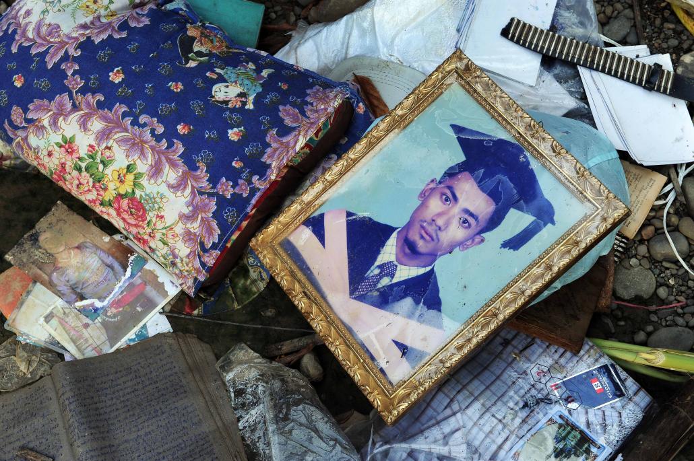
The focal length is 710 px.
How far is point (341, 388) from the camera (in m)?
1.145
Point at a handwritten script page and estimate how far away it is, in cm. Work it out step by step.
Position in the image: (148, 404)
Endpoints: (58, 396), (232, 411)
Size in pixels = sqrt((232 - 58)^2 + (411 - 396)^2) = 175 px
Real size ≈ 24.7 cm
Depth = focal length * real size / size in pixels = 710 * 24.7 / 175 = 100.2 cm
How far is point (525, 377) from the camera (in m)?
0.968
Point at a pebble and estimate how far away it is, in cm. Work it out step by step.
Position in the image: (665, 248)
Endpoints: (648, 249), (688, 245)
Size in pixels = sqrt((688 - 648)^2 + (249 - 245)^2) = 40 px
Real size ≈ 6.2 cm
Depth = focal length * real size / size in pixels = 710 * 6.2 / 40 = 110.0 cm
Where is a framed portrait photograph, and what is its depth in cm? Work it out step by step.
Position in the image: (434, 234)
Endpoints: (321, 334), (548, 134)
Size in pixels = sqrt((548 - 321)^2 + (334 - 134)^2) = 303 px
Real size ≈ 35.2 cm
Depth = focal length * real size / size in pixels = 710 * 35.2 / 303 = 82.5 cm
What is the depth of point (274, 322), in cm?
116.2
